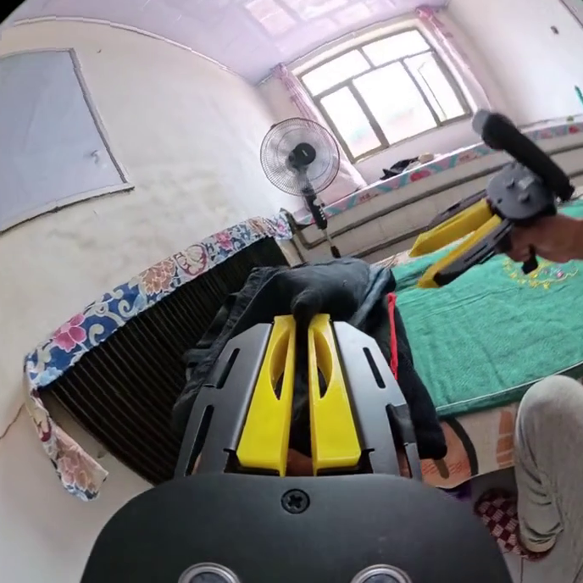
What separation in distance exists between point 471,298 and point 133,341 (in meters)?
0.905

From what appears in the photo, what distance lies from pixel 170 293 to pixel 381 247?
1.534 meters

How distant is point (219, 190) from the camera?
1340mm

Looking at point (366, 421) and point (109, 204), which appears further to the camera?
point (109, 204)

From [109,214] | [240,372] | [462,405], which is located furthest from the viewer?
[109,214]

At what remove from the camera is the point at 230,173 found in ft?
4.934

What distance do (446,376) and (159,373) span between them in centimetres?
70.3

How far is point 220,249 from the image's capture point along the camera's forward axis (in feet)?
3.156

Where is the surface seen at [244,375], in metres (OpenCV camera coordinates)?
(-0.018, 0.031, 0.084)

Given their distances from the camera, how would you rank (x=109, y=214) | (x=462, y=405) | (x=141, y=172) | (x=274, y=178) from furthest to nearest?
(x=274, y=178) > (x=141, y=172) > (x=109, y=214) > (x=462, y=405)

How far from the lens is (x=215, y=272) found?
0.896 meters

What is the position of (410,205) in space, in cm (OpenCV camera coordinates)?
(85.5, -64.8, 156.6)

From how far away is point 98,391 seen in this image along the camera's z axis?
0.427m

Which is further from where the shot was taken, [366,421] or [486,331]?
[486,331]

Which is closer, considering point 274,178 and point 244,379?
point 244,379

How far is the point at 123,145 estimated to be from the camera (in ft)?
2.765

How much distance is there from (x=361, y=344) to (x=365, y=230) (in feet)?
5.915

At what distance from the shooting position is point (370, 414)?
0.068m

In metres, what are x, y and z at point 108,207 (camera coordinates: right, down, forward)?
(-0.683, -0.333, 0.725)

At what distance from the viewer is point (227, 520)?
3.6 centimetres

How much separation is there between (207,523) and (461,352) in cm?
53.3

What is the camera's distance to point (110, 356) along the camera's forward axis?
48.4 cm

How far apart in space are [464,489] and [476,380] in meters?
0.281
